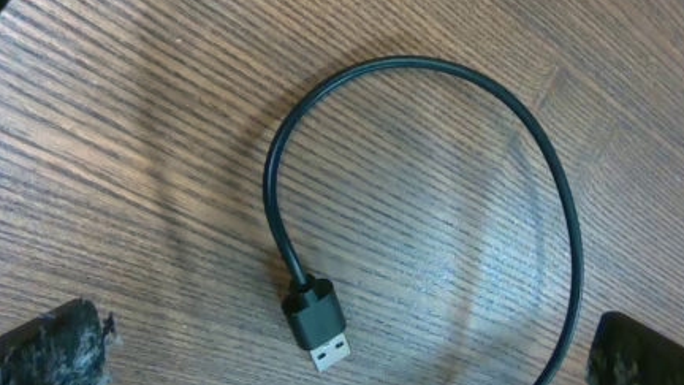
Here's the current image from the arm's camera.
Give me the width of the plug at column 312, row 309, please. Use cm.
About 1.4 cm
